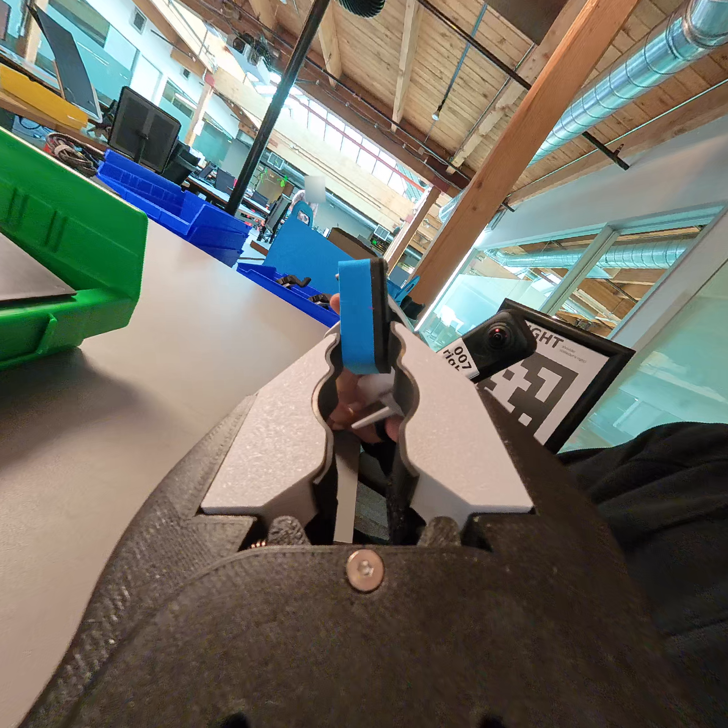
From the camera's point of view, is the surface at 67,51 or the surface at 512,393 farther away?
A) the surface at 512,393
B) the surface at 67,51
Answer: B
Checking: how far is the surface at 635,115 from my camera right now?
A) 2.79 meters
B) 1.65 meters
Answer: A
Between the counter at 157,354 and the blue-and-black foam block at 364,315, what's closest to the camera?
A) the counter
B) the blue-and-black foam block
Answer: B
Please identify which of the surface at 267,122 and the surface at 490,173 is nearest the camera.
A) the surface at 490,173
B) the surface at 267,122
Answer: B
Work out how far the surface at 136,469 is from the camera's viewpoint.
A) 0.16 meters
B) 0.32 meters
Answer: A
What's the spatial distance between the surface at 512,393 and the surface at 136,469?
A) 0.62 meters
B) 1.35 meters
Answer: A
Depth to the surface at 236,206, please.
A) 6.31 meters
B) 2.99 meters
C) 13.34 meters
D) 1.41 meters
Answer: D
